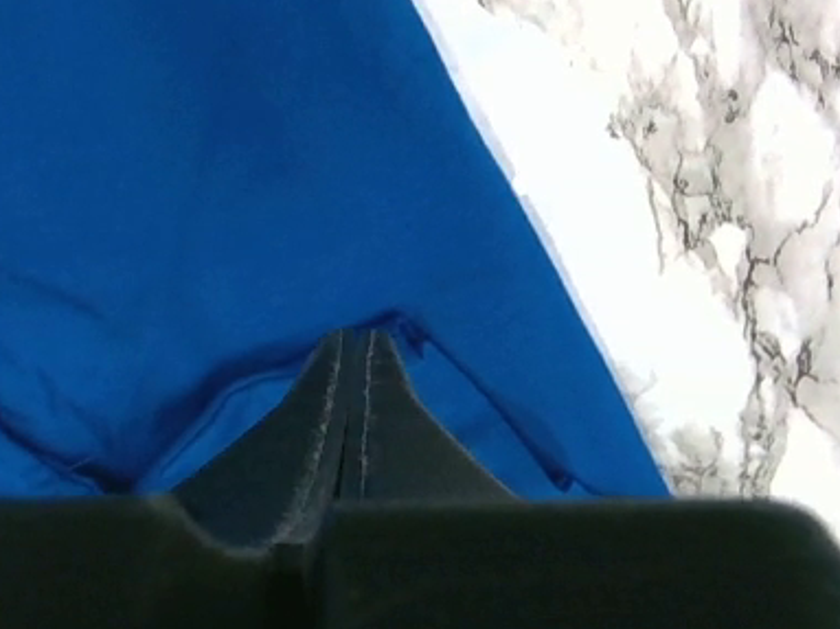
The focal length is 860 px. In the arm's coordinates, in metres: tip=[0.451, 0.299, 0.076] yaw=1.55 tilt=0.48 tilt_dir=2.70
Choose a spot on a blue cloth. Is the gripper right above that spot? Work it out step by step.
Blue cloth: at (64, 55)
Spot straight below the gripper: (319, 232)
Offset right in the picture: about -0.048 m
Offset up in the picture: about 0.044 m
Picture right, in the arm's axes = (cos(yaw), sin(yaw)) = (cos(1.55), sin(1.55)) = (0.021, 1.000)
Picture up, in the arm's axes = (-sin(yaw), cos(yaw)) = (-1.000, 0.021)
Move = offset right * picture right + offset up * picture up = -0.048 * (0.021, 1.000) + 0.044 * (-1.000, 0.021) = (-0.045, -0.047) m
Goal = tip + move = (0.451, 0.299) + (-0.045, -0.047) = (0.406, 0.252) m
Distance to move = sqrt((-0.045)^2 + (-0.047)^2) = 0.065 m
Lined up (within 0.02 m)? 0.065 >= 0.02, so no
